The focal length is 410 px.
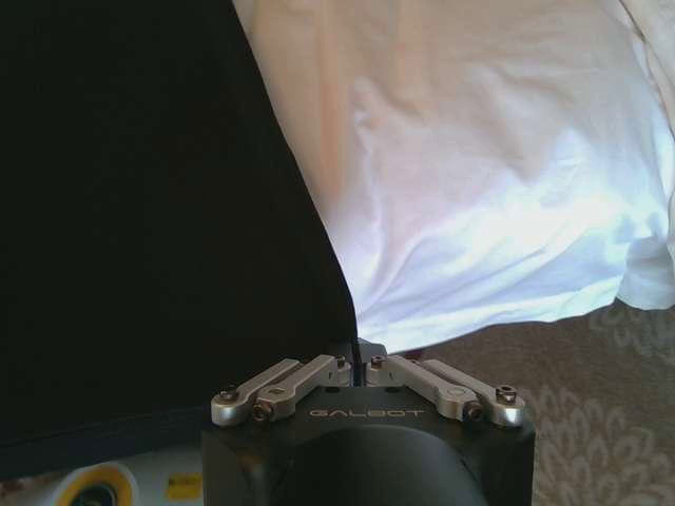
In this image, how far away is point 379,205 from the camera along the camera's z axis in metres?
0.306

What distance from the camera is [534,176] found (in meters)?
0.317

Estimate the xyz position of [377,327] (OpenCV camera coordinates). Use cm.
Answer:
(4.6, 7.3, 42.5)

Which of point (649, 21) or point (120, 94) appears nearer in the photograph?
point (120, 94)

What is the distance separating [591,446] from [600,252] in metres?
0.625

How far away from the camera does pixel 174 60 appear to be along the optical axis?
0.295m

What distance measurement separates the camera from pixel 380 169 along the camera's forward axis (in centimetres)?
30.2

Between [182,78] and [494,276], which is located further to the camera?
[494,276]

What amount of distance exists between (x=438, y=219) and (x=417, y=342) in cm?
19.3

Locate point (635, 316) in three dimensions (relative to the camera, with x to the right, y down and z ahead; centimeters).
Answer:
(69.3, 13.8, 93.6)

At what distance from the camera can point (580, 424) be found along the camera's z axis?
833 millimetres

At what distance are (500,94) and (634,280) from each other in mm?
310

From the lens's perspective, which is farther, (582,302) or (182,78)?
(582,302)

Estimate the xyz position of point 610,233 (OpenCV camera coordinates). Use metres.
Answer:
(0.250, -0.021, 0.369)

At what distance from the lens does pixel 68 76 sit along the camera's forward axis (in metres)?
0.284

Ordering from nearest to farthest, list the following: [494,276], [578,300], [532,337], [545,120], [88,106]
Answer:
1. [88,106]
2. [545,120]
3. [494,276]
4. [578,300]
5. [532,337]

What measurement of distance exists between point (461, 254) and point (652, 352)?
86.1 cm

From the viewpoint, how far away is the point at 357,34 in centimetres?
32.3

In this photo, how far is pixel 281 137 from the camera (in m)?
0.297

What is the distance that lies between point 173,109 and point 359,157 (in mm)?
136

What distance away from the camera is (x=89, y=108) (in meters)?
0.281

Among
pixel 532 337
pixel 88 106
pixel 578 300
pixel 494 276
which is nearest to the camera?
pixel 88 106

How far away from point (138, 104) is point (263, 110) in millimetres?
86
